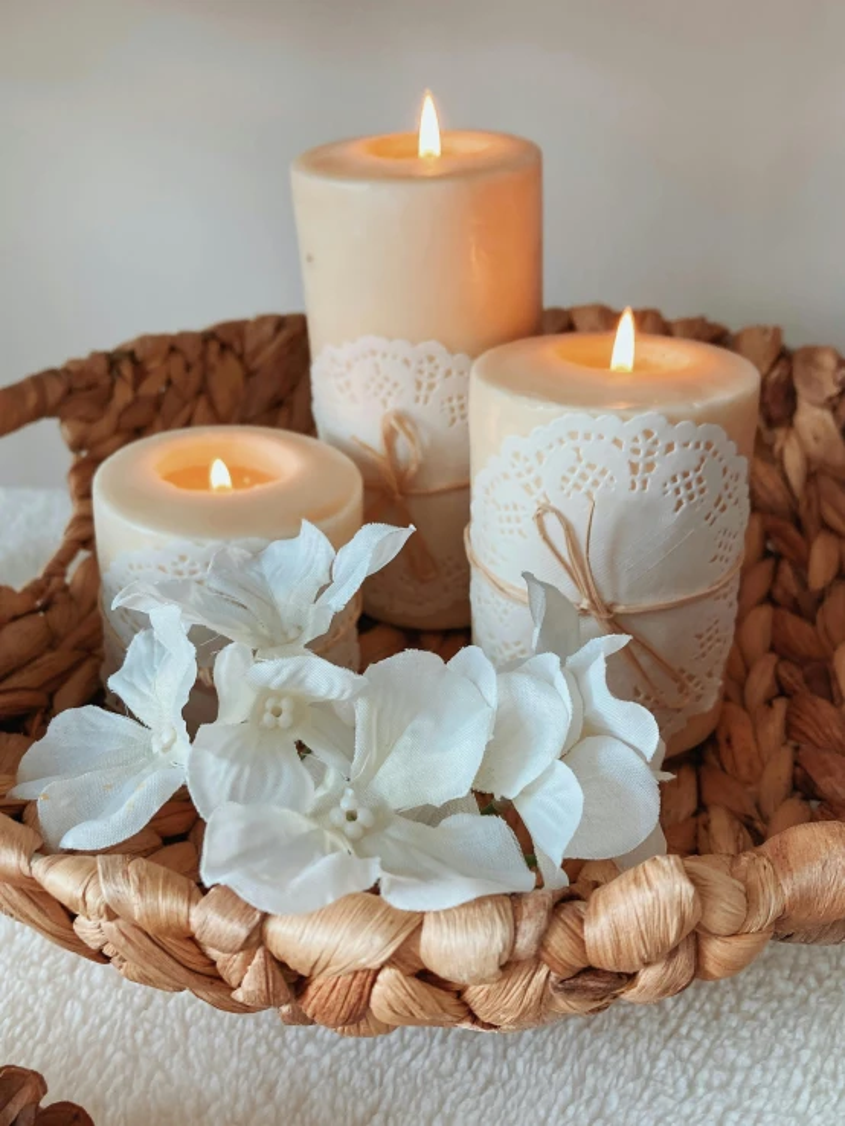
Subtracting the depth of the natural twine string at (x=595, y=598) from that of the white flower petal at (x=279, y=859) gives -9 cm.
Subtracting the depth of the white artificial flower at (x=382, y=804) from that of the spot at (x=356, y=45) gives 26 cm.
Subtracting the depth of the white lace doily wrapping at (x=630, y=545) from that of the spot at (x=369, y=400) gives 8 cm.
